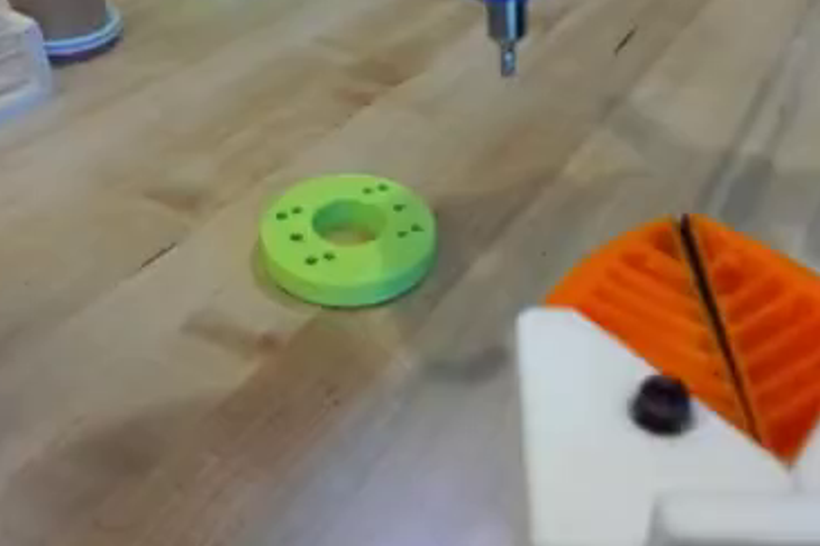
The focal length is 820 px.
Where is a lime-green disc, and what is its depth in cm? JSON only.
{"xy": [344, 228], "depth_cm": 43.5}
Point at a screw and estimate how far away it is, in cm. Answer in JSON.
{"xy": [659, 407], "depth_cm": 11.1}
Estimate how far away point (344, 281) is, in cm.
38.5
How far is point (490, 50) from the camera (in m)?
0.62
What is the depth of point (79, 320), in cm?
37.5
